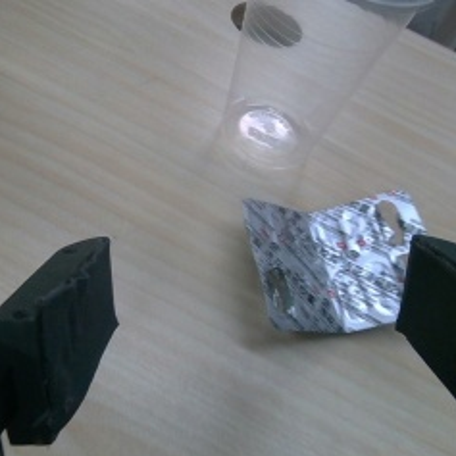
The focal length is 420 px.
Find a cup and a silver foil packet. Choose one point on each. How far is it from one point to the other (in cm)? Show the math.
Cup: pixel (314, 43), depth ≈ 14.9 cm
Silver foil packet: pixel (331, 254), depth ≈ 17.8 cm
Offset in the image plane ≈ 7.8 cm
Depth offset = 17.8 - 14.9 = 2.9 cm
Distance = sqrt(offset in the image plane^2 + depth offset^2) = sqrt(7.8^2 + 2.9^2) = 8.3 cm
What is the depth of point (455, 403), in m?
0.170
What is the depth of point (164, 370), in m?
0.151
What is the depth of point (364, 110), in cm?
25.4
